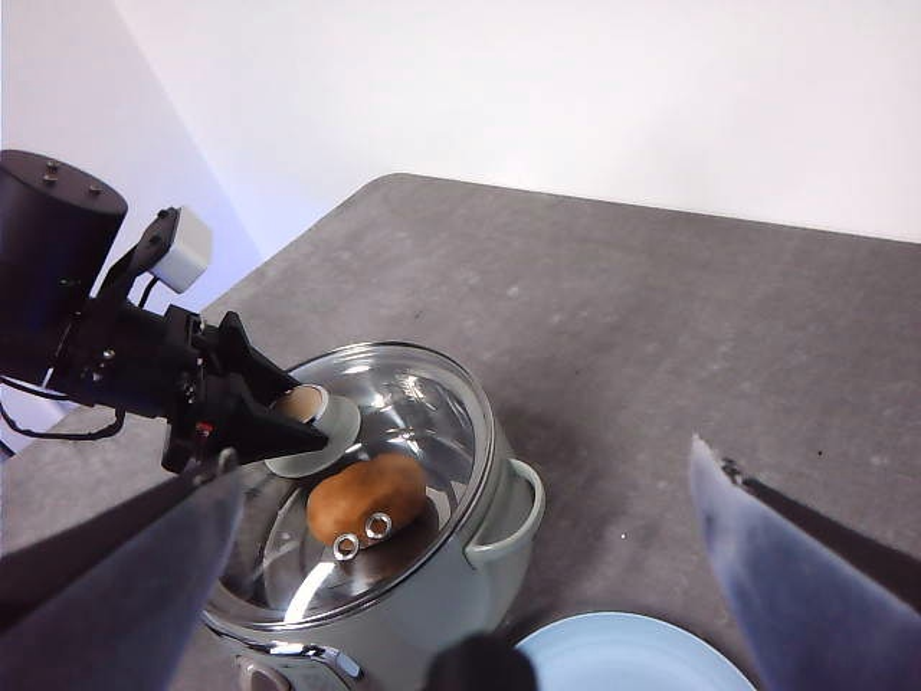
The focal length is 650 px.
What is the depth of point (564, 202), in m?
0.898
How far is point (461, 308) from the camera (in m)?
0.780
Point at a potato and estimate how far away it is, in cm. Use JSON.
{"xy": [367, 497], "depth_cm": 47.4}
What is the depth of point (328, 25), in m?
0.972
